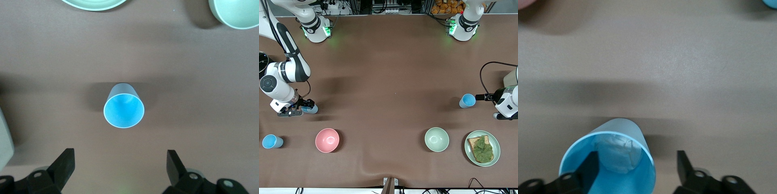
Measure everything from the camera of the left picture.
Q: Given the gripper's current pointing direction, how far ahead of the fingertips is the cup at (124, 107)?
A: 0.211 meters
